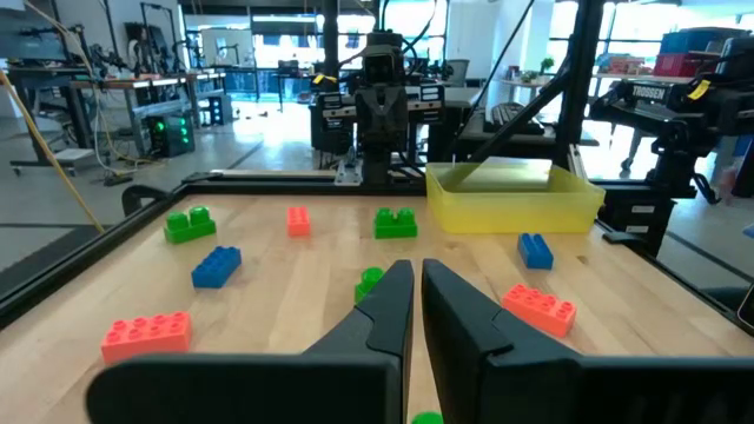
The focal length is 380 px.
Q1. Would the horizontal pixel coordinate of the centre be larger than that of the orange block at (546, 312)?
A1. No

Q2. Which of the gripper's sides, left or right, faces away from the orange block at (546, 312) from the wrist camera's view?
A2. Left

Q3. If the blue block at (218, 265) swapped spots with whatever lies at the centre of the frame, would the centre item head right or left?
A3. Left

